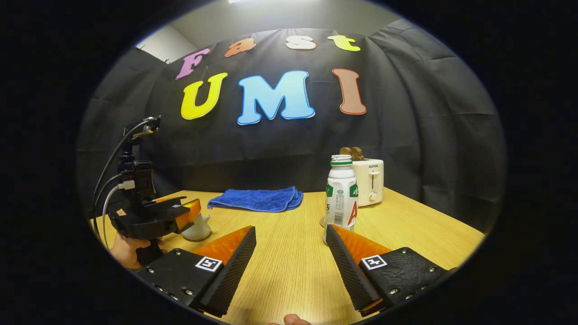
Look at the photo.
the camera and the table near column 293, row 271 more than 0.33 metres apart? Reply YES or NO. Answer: NO.
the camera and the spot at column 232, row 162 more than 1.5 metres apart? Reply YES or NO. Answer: NO.
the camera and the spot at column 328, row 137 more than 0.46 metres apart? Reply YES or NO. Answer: YES.
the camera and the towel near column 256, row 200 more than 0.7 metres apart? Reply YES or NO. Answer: NO.
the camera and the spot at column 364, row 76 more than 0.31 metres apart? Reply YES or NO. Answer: YES.
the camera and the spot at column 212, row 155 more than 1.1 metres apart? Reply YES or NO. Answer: NO.
